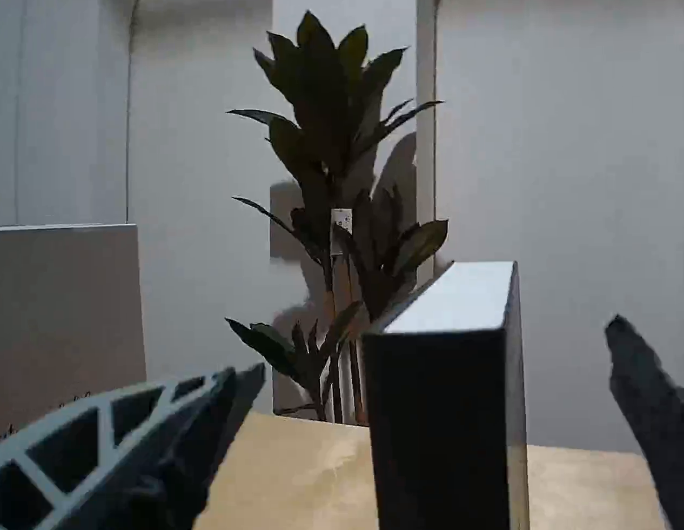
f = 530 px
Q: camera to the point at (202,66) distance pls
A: 2022 millimetres.
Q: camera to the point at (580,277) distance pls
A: 1523 millimetres.
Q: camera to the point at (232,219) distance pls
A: 2009 millimetres.
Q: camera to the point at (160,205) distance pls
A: 2152 millimetres.
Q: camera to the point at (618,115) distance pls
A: 1428 millimetres.
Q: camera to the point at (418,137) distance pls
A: 1543 millimetres.
